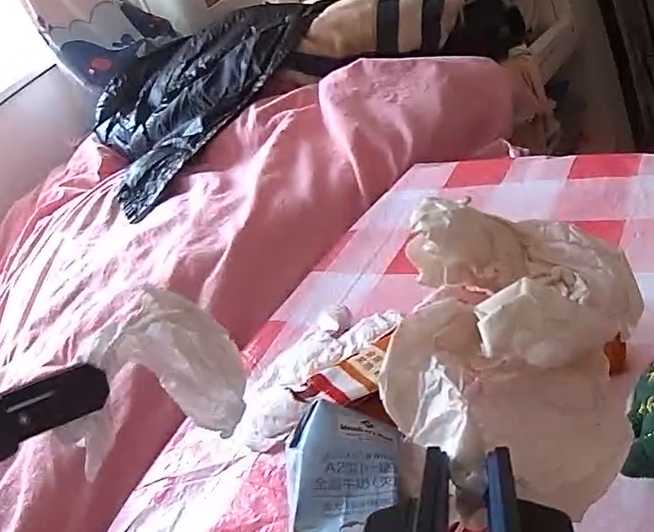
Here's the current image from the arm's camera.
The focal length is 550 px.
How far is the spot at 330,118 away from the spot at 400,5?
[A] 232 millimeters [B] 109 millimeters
[A] 232 millimeters

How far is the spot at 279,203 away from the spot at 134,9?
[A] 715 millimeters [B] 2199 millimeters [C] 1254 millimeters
[C] 1254 millimeters

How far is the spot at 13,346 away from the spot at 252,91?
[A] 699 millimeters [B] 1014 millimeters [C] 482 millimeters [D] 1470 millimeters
[C] 482 millimeters

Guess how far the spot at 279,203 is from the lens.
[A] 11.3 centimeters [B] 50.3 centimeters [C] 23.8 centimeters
[B] 50.3 centimeters

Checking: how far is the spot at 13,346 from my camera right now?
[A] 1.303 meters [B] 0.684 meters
[B] 0.684 meters

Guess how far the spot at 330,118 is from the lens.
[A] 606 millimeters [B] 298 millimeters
[A] 606 millimeters

